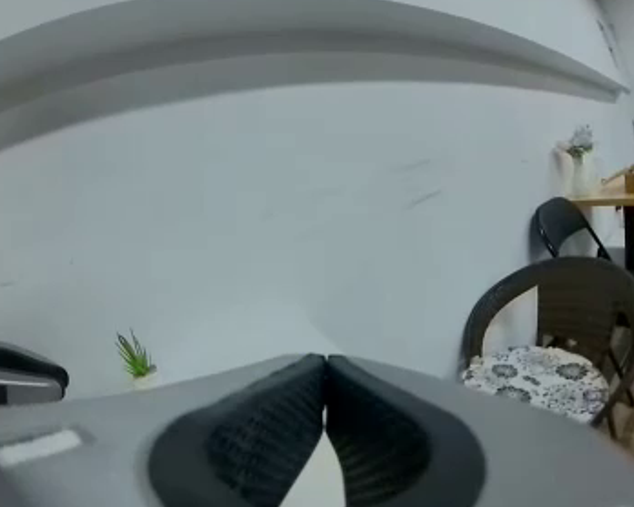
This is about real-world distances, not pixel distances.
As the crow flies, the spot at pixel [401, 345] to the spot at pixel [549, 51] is 153.1 centimeters.
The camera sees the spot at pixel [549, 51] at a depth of 87.2 centimeters.
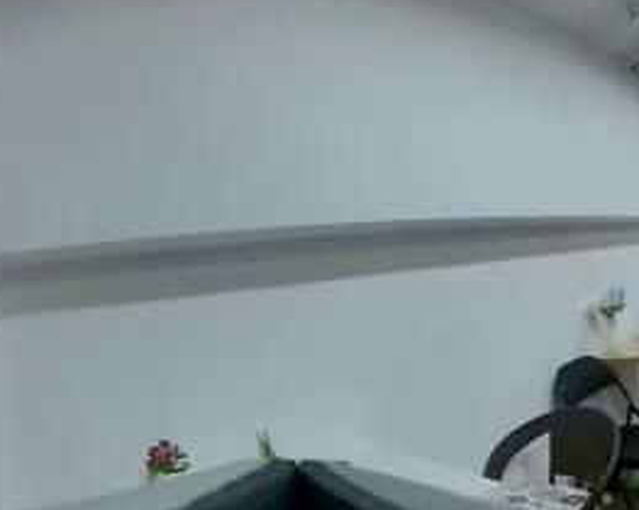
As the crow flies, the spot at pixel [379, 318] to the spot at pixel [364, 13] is 144.2 centimeters.
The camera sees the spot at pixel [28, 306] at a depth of 94.3 centimeters.
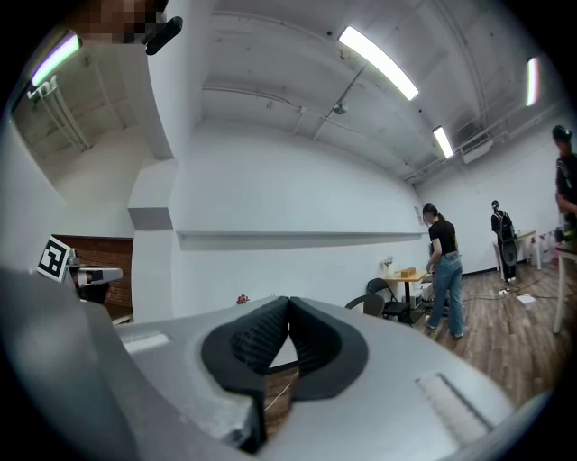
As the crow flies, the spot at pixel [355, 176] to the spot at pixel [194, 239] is 251.3 centimeters.
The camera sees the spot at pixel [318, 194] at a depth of 168.8 centimeters.
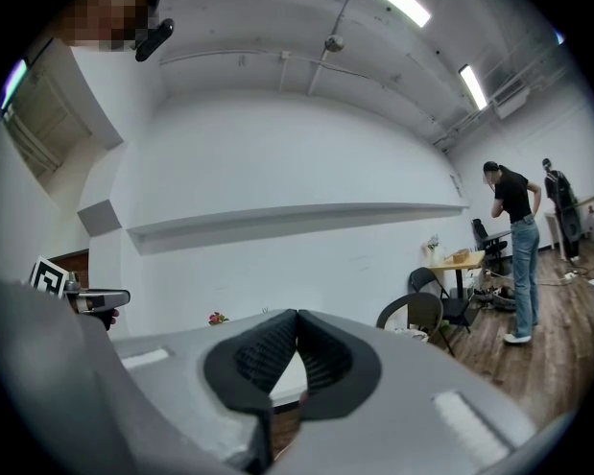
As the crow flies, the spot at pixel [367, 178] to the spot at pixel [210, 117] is 153.6 centimeters.
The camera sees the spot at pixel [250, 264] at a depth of 93.2 centimeters.
